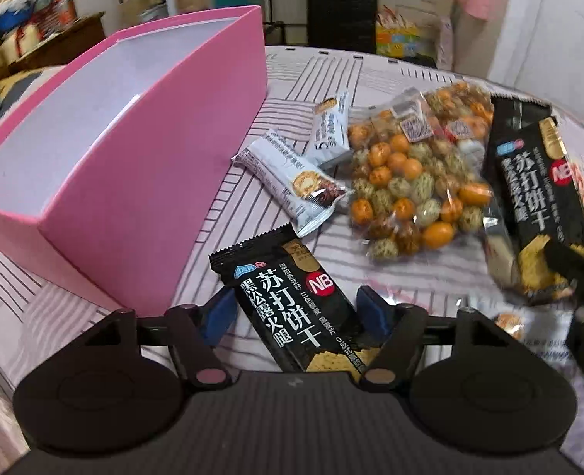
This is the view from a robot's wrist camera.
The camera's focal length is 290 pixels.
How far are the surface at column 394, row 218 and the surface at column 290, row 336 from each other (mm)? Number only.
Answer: 95
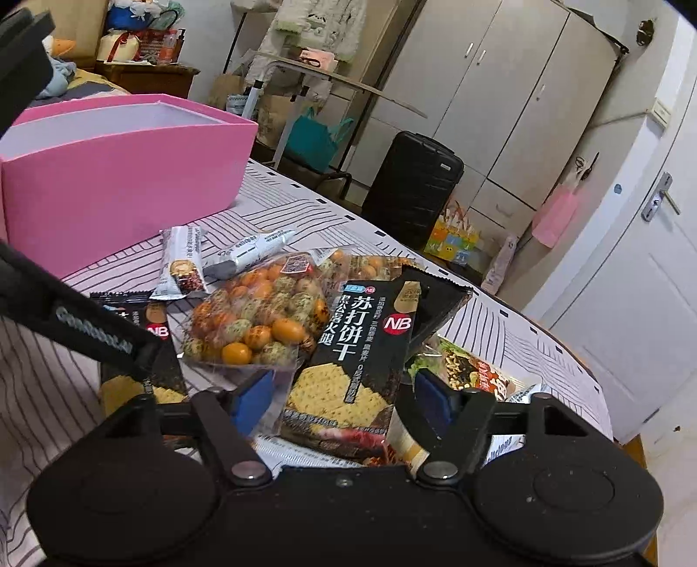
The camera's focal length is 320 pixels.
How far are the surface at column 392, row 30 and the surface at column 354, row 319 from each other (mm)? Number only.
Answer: 1897
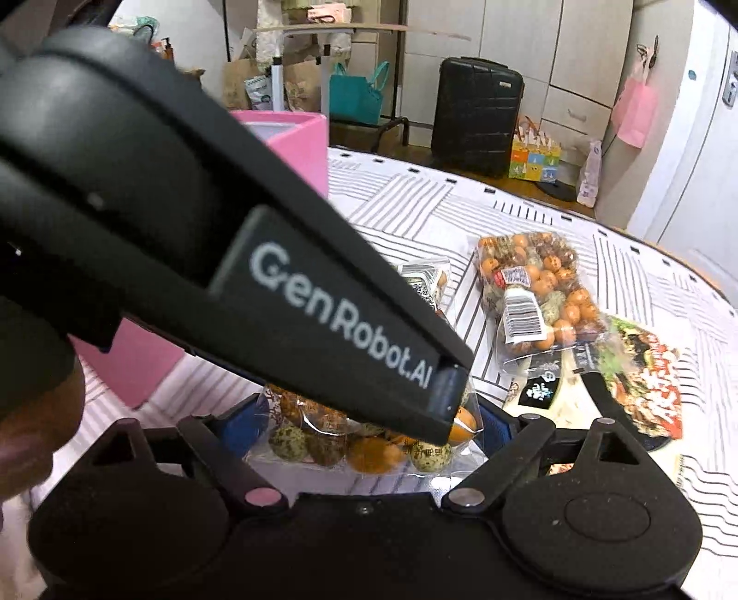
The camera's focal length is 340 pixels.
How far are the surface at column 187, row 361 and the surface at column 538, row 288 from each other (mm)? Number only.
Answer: 269
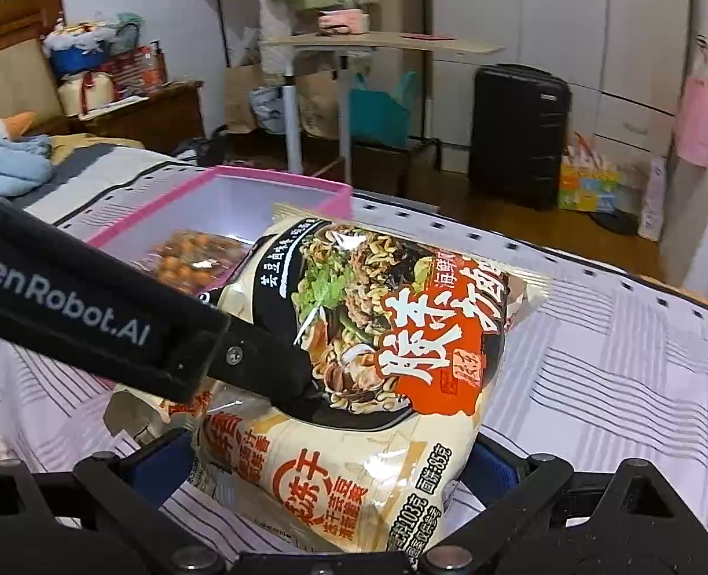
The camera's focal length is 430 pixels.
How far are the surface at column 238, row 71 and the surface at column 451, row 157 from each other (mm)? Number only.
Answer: 1029
